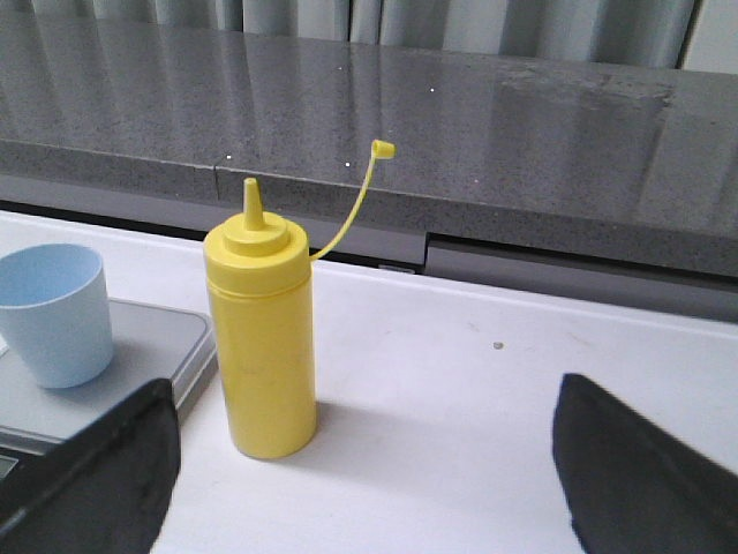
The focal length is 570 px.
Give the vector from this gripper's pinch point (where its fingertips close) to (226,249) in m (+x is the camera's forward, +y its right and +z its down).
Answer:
(0.207, -0.082, -0.040)

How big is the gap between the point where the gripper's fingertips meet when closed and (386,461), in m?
0.30

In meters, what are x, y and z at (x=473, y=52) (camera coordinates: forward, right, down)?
(1.076, 0.203, -0.397)

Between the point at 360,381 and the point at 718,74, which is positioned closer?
the point at 360,381

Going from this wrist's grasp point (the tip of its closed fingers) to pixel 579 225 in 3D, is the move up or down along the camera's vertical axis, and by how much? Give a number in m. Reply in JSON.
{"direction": "up", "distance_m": 0.066}

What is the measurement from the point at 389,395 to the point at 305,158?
278 mm

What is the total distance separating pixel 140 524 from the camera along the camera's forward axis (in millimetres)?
97

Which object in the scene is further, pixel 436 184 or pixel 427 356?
pixel 436 184

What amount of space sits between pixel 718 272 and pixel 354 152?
1.213 feet

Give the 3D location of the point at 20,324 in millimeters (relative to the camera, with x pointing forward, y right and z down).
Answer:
(347, -209, 37)

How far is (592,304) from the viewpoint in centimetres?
56.4

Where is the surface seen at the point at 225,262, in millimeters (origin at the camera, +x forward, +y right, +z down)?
(315, -78, -1)

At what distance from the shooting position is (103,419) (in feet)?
0.30

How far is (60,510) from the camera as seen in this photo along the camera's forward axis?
73 mm

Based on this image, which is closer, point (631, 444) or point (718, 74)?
point (631, 444)

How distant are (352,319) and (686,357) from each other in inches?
11.69

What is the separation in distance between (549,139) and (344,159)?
25.5 centimetres

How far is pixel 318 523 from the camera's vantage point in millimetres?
361

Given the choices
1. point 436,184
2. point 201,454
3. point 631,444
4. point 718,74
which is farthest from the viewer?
point 718,74

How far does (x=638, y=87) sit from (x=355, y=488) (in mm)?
773

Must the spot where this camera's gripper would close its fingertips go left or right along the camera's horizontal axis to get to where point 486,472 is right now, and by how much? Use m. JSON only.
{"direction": "right", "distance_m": 0.081}

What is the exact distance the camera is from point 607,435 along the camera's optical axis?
0.09 meters

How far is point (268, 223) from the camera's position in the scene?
0.33m

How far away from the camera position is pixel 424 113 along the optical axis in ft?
2.44

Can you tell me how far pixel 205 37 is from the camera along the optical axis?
3.460 feet

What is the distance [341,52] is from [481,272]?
583 millimetres

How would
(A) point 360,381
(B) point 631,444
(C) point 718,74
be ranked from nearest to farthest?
1. (B) point 631,444
2. (A) point 360,381
3. (C) point 718,74
